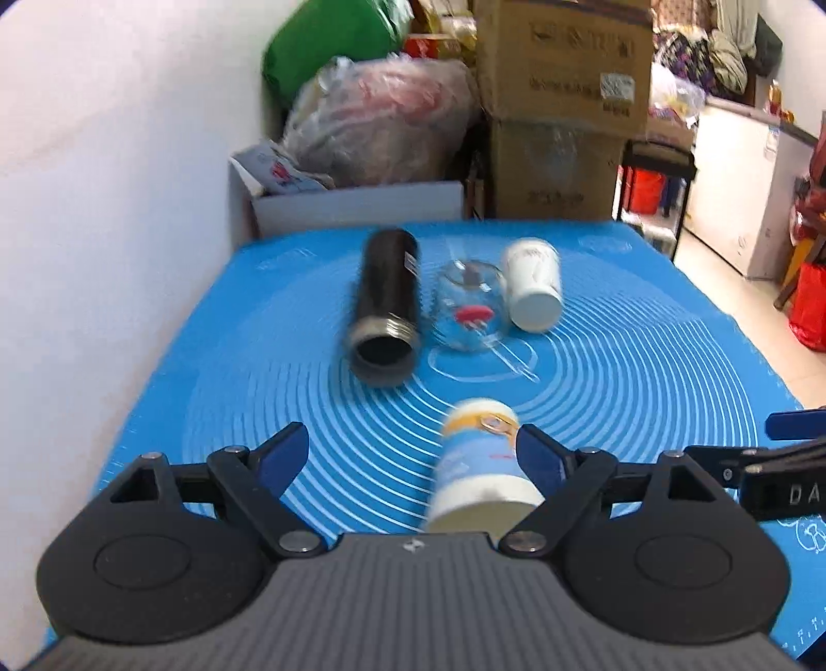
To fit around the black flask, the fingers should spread 6 cm.
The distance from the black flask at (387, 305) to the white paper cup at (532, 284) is 14 cm.
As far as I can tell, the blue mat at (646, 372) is 31 cm from the camera.
